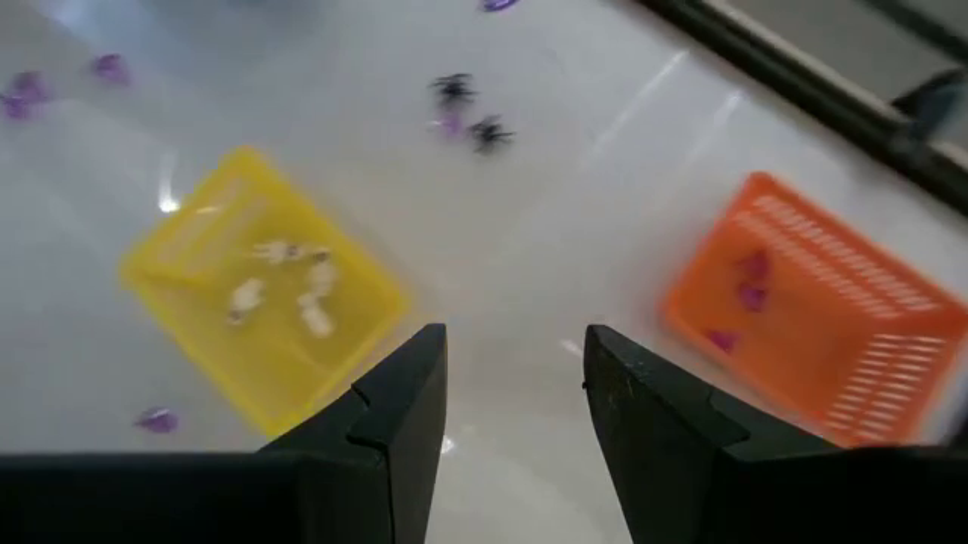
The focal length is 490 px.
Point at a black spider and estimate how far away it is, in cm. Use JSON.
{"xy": [489, 135], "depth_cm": 36.7}
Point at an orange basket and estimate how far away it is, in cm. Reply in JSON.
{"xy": [802, 307], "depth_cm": 33.4}
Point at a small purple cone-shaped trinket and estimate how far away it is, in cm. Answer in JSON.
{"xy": [156, 420], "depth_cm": 33.4}
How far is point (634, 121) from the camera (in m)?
0.37
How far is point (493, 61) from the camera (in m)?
0.38
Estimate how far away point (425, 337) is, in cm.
9.7
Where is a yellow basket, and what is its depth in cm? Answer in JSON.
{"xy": [277, 369], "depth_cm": 33.2}
